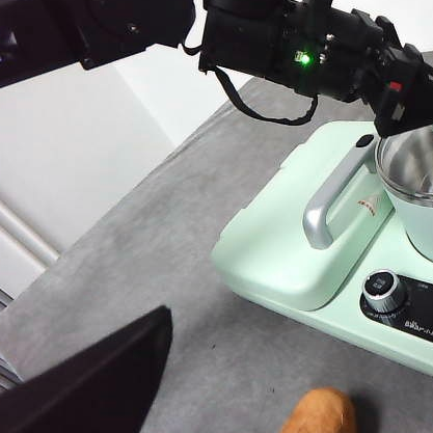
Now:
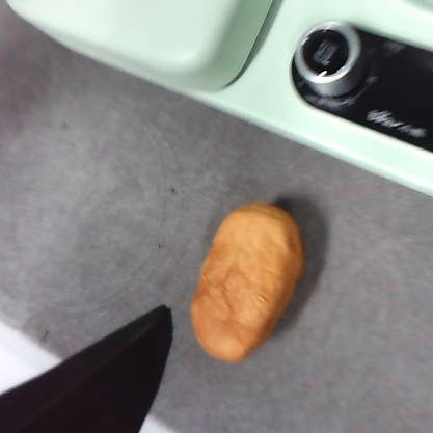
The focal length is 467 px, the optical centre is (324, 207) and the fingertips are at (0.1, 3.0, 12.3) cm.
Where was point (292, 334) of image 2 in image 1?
out of view
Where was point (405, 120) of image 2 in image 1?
[427, 326]
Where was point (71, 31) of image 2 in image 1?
[241, 275]
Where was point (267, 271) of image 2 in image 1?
[326, 430]
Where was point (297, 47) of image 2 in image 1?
[364, 282]
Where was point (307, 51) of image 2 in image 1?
[369, 283]
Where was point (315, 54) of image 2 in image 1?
[373, 285]
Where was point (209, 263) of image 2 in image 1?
[287, 423]
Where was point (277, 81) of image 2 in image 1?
[351, 305]
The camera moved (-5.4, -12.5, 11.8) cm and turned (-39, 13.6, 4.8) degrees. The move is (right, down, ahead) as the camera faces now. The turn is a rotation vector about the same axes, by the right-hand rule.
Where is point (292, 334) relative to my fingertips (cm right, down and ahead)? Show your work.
Same point in image 1: out of view, so can't triangulate
Depth by eye ≈ 30.0 cm
Right of the camera = (x − centre x) × depth ÷ focal length = (292 − 324) × 30.0 ÷ 467 = -2.1 cm
Down from the camera = (y − centre y) × depth ÷ focal length = (334 − 207) × 30.0 ÷ 467 = 8.2 cm
Offset = (right, down, depth) − fingertips = (-2.1, 8.2, 30.0) − (0.1, 3.0, 12.3) = (-2.2, 5.2, 17.7) cm
Is that point where the fingertips would close? no
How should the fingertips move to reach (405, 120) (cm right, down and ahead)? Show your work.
Same point in image 1: (427, 326)
Lens distortion: small
With the camera's turn undone = (427, 326) rotated by (39, -13.6, -4.8) degrees = (309, -13)
Parallax in y = -13 − 120 = -133 px
Pixels from centre = -13 − 207 = -220 px
Depth = (focal length × move down − pixels from centre × move ahead) ÷ parallax = (467 × (-12.5) − (-220) × 11.8) ÷ (-133) = (-5837.5 − (-2596)) ÷ (-133) = -3241.5 ÷ (-133) = 24.4 cm
Right of the camera = (x − centre x) × depth ÷ focal length = (405 − 324) × 24.4 ÷ 467 = 4.2 cm
Down from the camera = (y − centre y) × depth ÷ focal length = (120 − 207) × 24.4 ÷ 467 = -4.5 cm
Offset = (right, down, depth) − fingertips = (4.2, -4.5, 24.4) − (0.1, 3.0, 12.3) = (4.1, -7.5, 12.1) cm
Is that point where the fingertips would close? no
